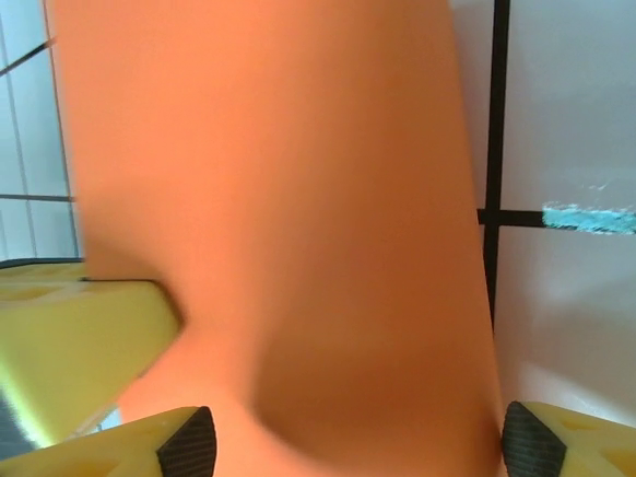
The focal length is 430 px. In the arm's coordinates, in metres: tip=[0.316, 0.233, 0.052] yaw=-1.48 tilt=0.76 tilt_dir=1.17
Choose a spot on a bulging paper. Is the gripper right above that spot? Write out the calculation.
Bulging paper: pixel (284, 197)
Going straight down, the gripper lands at: (371, 418)
Error right in the picture ~ -0.015 m
Error up in the picture ~ 0.049 m
Picture right, in the arm's axes = (cos(yaw), sin(yaw)) = (cos(-1.48), sin(-1.48)) = (0.091, -0.996)
Picture up, in the arm's axes = (-sin(yaw), cos(yaw)) = (0.996, 0.091)
Move = error right * picture right + error up * picture up = -0.015 * (0.091, -0.996) + 0.049 * (0.996, 0.091) = (0.047, 0.019) m
New position = tip + move = (0.316, 0.233) + (0.047, 0.019) = (0.363, 0.252) m
Length of the move = sqrt(0.047**2 + 0.019**2) = 0.051 m
Lined up (within 0.02 m)? 0.051 >= 0.02, so no
